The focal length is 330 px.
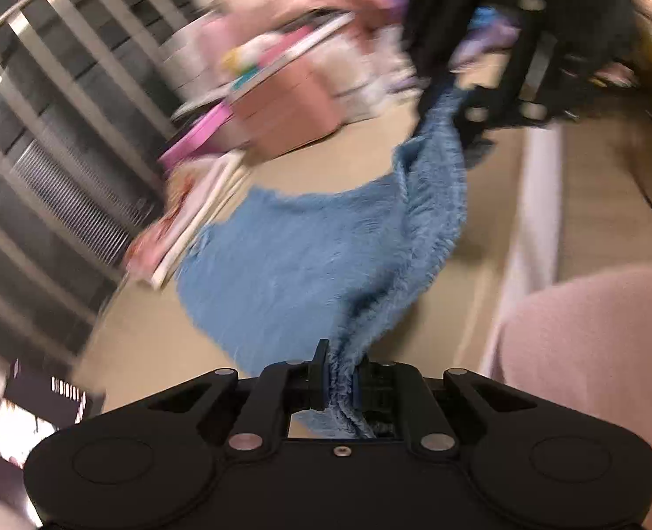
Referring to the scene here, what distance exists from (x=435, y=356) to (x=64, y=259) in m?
0.858

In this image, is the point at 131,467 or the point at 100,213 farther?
the point at 100,213

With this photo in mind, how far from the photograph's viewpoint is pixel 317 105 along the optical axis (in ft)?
1.410

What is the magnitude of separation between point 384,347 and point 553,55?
6.94 inches

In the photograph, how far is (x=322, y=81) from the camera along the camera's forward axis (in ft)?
1.371

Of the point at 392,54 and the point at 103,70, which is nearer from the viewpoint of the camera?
the point at 392,54

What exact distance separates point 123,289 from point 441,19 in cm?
81.3

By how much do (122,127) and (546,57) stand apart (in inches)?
36.69

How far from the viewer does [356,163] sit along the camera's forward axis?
0.361 metres

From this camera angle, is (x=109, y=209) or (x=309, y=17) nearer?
(x=309, y=17)

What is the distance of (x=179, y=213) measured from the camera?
0.525 metres

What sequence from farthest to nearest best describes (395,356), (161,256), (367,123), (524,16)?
1. (161,256)
2. (367,123)
3. (395,356)
4. (524,16)

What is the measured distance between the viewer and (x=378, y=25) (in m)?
0.491

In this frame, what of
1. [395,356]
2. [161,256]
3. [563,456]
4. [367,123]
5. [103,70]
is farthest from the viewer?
[103,70]

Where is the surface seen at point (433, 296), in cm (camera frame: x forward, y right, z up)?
(19.5, 6.6, -2.0)

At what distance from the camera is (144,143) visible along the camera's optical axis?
74.4cm

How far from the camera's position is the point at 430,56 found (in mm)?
121

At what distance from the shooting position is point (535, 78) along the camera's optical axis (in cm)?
8.5

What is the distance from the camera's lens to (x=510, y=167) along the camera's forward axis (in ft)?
0.721

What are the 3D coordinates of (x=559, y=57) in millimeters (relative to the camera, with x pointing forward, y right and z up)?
(73, 78, 72)

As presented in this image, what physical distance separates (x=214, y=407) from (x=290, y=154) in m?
0.495

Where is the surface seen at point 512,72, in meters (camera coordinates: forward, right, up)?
(0.086, 0.064, 0.068)

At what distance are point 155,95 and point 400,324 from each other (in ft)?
2.984
